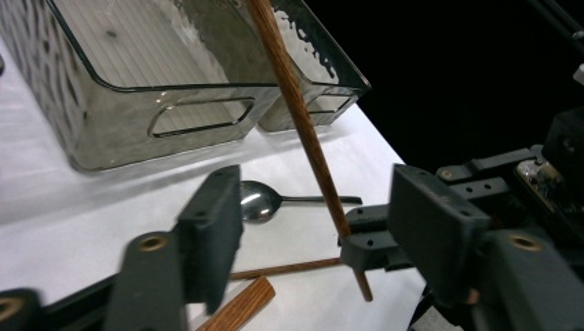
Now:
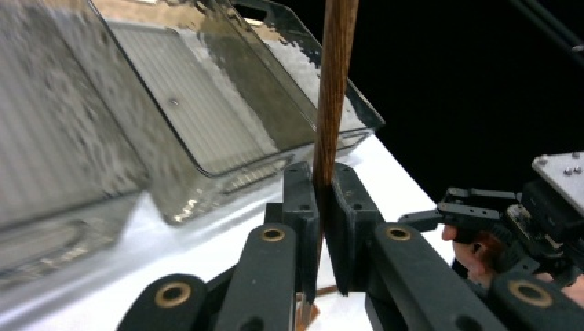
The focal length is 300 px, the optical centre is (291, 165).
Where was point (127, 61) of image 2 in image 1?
out of view
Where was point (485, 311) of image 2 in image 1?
on the gripper
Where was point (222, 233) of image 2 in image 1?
[155, 191]
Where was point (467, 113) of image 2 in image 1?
[461, 103]
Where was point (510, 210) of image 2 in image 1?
[521, 167]
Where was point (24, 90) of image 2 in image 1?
out of view
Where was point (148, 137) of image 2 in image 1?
[41, 45]
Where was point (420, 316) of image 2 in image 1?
on the gripper
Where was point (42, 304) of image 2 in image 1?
out of view
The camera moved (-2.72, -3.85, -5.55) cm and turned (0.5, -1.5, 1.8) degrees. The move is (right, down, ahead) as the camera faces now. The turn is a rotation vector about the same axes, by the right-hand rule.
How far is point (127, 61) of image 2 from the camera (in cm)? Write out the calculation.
In image 1: out of view, so can't triangulate
Estimated depth ~ 21.3 cm
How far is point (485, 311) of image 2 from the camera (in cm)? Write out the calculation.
In image 1: it moves with the camera, so can't triangulate
Estimated depth ~ 4.6 cm
